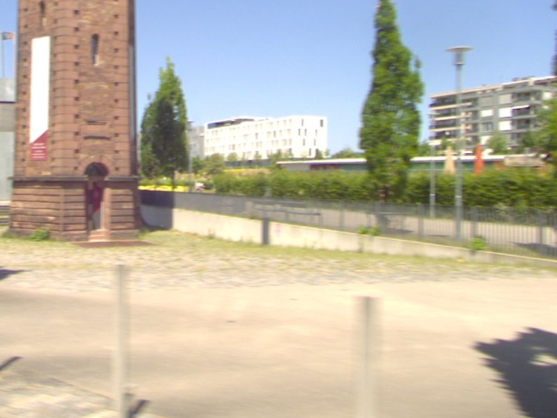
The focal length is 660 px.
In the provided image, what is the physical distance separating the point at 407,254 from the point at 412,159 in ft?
11.7

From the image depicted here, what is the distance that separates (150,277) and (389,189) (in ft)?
37.0

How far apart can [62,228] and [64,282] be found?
17.4 m

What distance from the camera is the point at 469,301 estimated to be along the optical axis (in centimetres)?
960

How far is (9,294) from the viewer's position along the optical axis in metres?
8.23

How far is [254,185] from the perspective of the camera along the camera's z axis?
2377 inches

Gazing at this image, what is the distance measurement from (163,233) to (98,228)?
5.14 meters

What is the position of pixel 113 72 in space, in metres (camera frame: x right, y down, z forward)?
(-7.00, -5.64, 27.41)

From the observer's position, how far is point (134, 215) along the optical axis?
28.8 metres

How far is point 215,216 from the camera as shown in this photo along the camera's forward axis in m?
29.1

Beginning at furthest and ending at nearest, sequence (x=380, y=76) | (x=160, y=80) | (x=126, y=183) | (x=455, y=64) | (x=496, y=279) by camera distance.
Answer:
(x=160, y=80), (x=126, y=183), (x=380, y=76), (x=455, y=64), (x=496, y=279)

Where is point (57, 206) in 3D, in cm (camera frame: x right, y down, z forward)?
(-906, -5, 2611)

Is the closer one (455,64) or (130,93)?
(455,64)

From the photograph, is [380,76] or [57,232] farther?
[57,232]

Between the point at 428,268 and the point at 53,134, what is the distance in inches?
706

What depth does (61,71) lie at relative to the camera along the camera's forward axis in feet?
85.8

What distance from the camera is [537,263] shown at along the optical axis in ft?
46.3

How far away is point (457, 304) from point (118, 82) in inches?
841

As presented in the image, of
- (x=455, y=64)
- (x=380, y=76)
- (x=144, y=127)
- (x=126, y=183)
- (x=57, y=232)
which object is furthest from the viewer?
(x=144, y=127)

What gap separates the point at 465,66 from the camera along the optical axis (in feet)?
58.2

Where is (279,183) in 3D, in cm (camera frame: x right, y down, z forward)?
(-3, -199, 5335)

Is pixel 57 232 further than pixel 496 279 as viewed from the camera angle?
Yes

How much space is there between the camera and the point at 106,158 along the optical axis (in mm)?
27230
